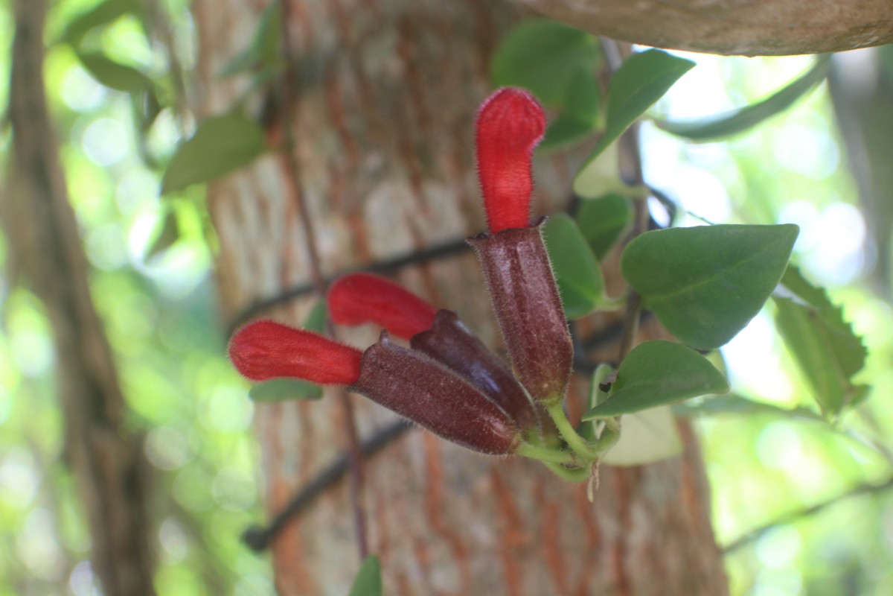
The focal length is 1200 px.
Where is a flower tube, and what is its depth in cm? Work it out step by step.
Location: (519, 246)
Endpoints: (498, 90), (541, 401)
Size in the image = sqrt((541 - 498)**2 + (401 - 90)**2) = 314 px
Physical size ~ 4.6 cm
Distance = focal length * physical size / size in the image = 1200 * 4.6 / 314 = 17.6 cm
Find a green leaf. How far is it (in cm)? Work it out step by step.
Location: (708, 277)
Endpoints: (635, 290), (786, 261)
Size in the image = sqrt((786 - 635)**2 + (290 - 261)**2) = 154 px
Physical size ~ 2.3 cm
Distance = focal length * physical size / size in the image = 1200 * 2.3 / 154 = 17.9 cm
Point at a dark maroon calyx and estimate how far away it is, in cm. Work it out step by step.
Location: (527, 309)
Endpoints: (504, 231), (555, 400)
Size in the image = sqrt((555 - 504)**2 + (400 - 231)**2) = 177 px
Physical size ~ 2.6 cm
Distance = focal length * physical size / size in the image = 1200 * 2.6 / 177 = 17.6 cm
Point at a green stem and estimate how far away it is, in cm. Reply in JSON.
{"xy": [570, 433], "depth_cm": 16.9}
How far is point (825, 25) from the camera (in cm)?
17.0
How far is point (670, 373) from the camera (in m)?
0.163
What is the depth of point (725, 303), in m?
0.177
